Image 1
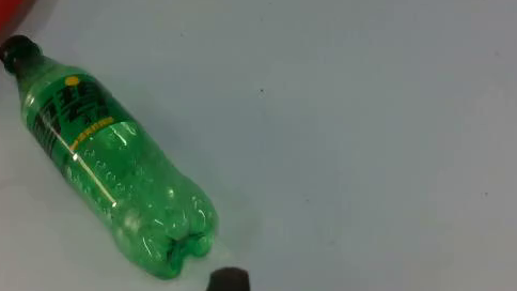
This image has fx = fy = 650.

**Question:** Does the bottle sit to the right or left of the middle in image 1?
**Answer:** Left

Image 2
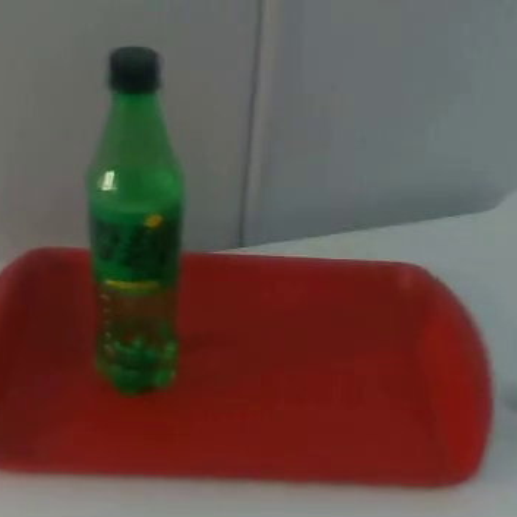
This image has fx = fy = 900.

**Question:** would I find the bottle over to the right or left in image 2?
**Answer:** Left

